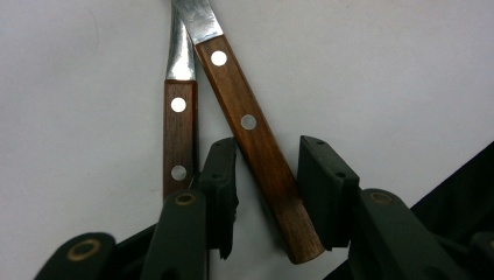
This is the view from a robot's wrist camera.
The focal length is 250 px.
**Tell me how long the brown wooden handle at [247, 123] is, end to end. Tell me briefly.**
Around 8.9 cm long.

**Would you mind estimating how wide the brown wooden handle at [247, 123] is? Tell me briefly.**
1.3 cm

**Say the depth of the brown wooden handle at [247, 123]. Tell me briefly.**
Roughly 9.5 cm.

